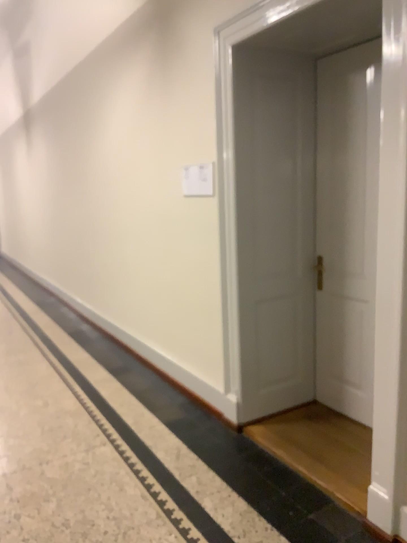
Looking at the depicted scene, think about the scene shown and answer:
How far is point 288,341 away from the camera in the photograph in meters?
3.12

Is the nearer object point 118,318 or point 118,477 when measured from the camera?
point 118,477

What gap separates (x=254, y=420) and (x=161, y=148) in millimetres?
2128

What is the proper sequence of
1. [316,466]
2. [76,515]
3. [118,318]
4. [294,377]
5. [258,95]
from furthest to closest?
[118,318]
[294,377]
[258,95]
[316,466]
[76,515]

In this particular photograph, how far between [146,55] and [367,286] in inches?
96.9

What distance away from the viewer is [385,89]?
5.82 feet

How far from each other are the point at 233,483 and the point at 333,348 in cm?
112

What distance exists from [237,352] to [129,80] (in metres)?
2.58

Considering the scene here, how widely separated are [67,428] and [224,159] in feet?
6.74

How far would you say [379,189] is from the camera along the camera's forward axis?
1834 mm

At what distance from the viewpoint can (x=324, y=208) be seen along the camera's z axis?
3.00m

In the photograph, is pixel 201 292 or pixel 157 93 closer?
pixel 201 292

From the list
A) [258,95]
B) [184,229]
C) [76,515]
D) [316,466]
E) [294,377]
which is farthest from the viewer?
[184,229]

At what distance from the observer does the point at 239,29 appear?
2.50 metres

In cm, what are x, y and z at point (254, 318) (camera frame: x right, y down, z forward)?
(33, 33, 291)

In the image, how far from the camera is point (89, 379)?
3883 mm

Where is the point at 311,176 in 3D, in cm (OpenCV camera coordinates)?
(73, -60, 306)

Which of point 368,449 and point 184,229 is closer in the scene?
point 368,449

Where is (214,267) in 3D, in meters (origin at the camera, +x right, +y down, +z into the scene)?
(0.08, 0.01, 3.07)

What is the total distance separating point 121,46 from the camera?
13.4 ft

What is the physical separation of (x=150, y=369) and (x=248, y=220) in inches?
75.6

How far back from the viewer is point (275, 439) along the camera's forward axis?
280 centimetres

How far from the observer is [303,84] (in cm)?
293
